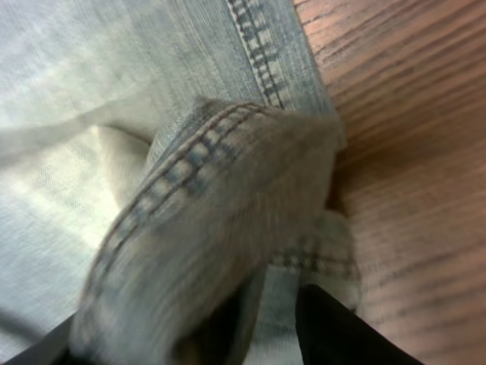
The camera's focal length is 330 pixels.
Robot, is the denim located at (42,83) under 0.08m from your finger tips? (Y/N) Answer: N.
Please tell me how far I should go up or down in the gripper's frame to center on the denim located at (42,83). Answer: 0.046m up.
